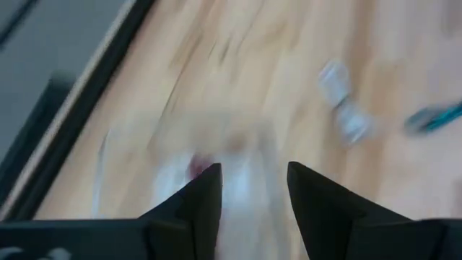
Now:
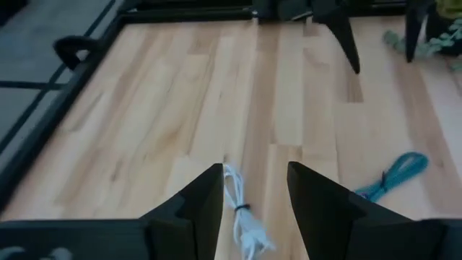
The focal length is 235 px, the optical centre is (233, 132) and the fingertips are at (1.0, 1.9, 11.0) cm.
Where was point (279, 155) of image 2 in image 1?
[375, 74]
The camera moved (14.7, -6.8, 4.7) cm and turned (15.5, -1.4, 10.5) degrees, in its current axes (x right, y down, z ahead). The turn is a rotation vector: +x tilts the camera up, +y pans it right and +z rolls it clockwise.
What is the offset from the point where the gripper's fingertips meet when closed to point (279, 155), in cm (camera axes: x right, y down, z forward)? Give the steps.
Same point in image 1: (375, 74)
Lens distortion: small
Corrected for the turn = (375, 74) rotated by (-15.5, 1.4, -10.5) degrees = (370, 114)
Disparity in x = 370 - 279 = 91 px
Pixels from centre = 370 - 233 = 137 px
Depth = (focal length · move right - pixels from centre · move ahead) / disparity = (235 · 14.7 - 137 · 4.7) / 91 = (3454.5 - 643.9) / 91 = 2810.6 / 91 = 30.9 cm
Right of the camera = (x - centre x) · depth / focal length = (279 - 233) · 30.9 / 235 = 6.0 cm
Down from the camera = (y - centre y) · depth / focal length = (155 - 132) · 30.9 / 235 = 3.0 cm
Offset = (right, down, depth) - fingertips = (6.0, 3.0, 30.9) - (1.0, 1.9, 11.0) = (5.0, 1.1, 19.9) cm
Between the fingers? no
